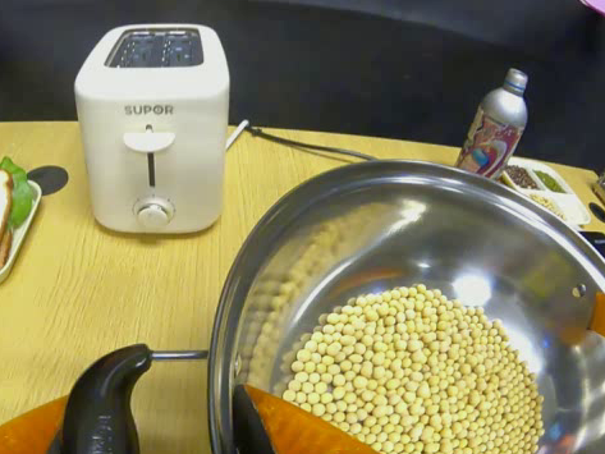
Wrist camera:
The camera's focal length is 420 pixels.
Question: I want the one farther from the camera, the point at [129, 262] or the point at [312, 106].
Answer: The farther one is the point at [312, 106].

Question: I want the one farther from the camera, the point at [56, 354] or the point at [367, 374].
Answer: The farther one is the point at [56, 354].

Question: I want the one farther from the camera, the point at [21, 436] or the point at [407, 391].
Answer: The farther one is the point at [407, 391].

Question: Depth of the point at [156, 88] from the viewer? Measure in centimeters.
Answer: Somewhere near 26.2 cm.

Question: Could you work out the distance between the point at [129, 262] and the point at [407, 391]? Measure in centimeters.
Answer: Looks like 24.8 cm.

